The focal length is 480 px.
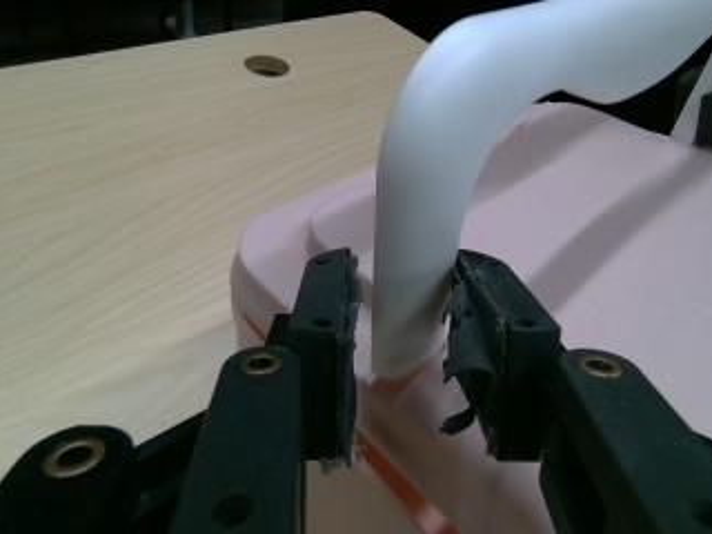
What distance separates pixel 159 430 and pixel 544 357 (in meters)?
0.235

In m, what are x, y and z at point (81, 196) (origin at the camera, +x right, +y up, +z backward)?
(-0.200, 0.051, -0.351)

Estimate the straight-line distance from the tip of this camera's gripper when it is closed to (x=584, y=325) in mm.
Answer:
64

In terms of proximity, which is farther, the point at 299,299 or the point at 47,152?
the point at 47,152

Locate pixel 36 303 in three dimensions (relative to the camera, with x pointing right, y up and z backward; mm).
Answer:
(-192, -22, -289)

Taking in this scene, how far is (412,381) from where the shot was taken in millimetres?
109

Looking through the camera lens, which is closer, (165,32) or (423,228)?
(423,228)

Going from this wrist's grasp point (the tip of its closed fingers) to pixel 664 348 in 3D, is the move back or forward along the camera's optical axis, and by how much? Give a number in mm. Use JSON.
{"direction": "forward", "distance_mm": 23}

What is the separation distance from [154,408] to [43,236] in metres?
0.152

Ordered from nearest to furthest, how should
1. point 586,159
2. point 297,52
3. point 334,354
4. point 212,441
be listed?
point 212,441
point 334,354
point 586,159
point 297,52

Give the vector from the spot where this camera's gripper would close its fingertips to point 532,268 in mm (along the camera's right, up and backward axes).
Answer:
(48, 6, -50)

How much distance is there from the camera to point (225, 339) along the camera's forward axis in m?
0.298

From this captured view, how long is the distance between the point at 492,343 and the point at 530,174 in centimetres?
14.1

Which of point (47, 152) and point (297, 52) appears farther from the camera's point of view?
point (297, 52)

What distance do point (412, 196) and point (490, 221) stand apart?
98 millimetres

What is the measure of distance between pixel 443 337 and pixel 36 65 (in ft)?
1.654

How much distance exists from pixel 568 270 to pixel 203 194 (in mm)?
292

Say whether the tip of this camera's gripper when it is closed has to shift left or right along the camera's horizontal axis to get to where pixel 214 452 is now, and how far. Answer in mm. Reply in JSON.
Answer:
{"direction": "left", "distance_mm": 28}

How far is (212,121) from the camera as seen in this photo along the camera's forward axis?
0.443 m

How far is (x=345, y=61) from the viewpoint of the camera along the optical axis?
57.6 centimetres

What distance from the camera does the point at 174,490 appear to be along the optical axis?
2.55 inches

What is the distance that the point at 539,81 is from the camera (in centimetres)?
8.7

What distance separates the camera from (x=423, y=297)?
9.9 centimetres

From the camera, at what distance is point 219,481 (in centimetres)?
5.0

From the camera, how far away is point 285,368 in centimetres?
7.0

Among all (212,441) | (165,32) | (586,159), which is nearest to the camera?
(212,441)

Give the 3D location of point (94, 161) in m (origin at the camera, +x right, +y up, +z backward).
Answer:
(-0.205, 0.083, -0.378)
